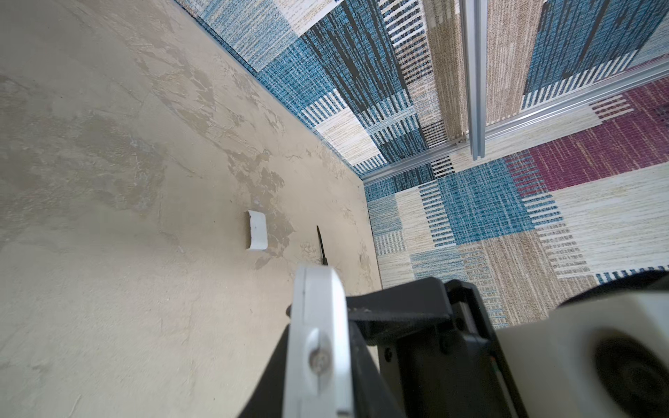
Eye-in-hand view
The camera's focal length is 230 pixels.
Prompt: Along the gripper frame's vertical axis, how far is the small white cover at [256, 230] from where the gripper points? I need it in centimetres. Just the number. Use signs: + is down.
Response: 10.0

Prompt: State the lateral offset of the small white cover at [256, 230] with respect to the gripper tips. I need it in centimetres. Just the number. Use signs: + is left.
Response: 9.0

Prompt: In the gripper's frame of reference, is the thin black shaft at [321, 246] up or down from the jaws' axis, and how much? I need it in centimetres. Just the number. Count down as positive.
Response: 21.8

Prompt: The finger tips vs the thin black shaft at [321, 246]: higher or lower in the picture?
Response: lower

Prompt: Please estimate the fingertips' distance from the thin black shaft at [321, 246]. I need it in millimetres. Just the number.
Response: 411

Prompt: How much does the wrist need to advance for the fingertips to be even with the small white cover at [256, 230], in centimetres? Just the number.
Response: 22.7

